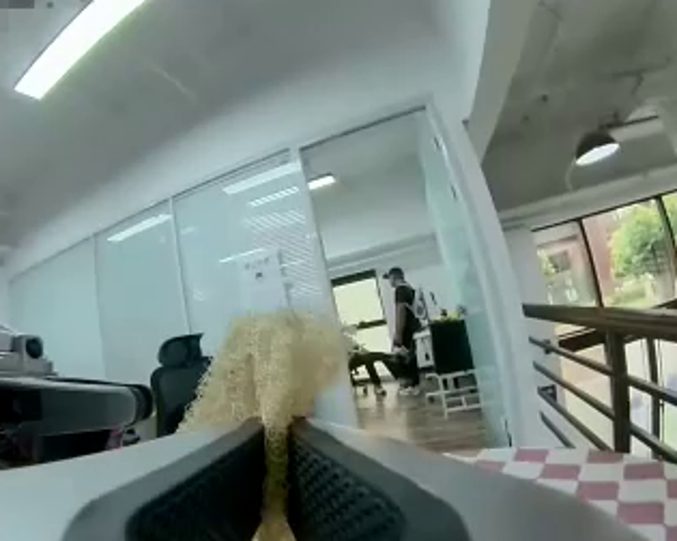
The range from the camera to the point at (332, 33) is 2.07 m.
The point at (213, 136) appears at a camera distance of 2.18 m.
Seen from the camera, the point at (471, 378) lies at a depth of 2.88 m.
